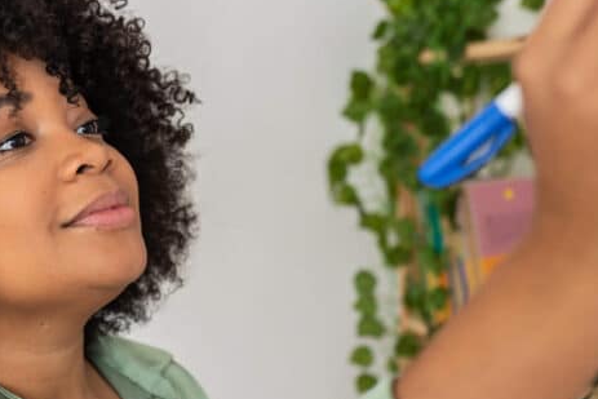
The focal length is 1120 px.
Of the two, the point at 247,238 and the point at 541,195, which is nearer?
the point at 541,195

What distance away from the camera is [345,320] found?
2307mm

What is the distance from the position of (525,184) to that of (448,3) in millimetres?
347

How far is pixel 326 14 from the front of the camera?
2267 mm

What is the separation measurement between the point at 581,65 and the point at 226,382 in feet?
6.39

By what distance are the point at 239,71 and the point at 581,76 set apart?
1894mm

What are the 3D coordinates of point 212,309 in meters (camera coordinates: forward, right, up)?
(2.20, -0.17, -0.22)

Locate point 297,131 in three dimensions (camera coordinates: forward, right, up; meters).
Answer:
(2.26, 0.00, 0.14)

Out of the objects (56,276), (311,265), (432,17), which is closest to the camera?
(56,276)

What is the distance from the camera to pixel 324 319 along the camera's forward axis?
7.52 ft

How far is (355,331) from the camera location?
2.28 meters

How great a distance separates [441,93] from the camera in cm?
206

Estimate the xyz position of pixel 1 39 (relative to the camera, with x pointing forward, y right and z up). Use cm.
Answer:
(72, -19, 10)

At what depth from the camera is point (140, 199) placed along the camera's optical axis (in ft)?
3.22

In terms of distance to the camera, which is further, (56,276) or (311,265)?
(311,265)

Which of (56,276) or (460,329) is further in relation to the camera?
(56,276)

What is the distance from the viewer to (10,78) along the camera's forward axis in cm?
70

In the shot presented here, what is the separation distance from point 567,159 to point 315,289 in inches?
77.3

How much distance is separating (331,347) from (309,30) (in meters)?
0.64

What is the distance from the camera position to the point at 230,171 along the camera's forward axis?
2231mm

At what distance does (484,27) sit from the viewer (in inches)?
78.4

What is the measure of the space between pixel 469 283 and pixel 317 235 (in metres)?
0.48

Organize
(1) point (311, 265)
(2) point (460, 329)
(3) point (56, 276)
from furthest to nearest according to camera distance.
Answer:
(1) point (311, 265), (3) point (56, 276), (2) point (460, 329)
